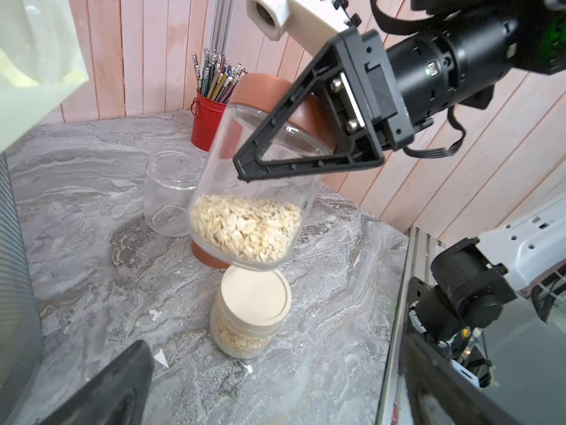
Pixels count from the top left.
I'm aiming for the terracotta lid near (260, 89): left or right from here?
left
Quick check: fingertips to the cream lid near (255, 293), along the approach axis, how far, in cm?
13.4 cm
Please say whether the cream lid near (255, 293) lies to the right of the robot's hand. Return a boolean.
false
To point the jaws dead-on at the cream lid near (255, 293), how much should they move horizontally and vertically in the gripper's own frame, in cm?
left: 2.3 cm and down: 10.8 cm
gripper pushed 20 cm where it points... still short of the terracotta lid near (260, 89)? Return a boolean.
false
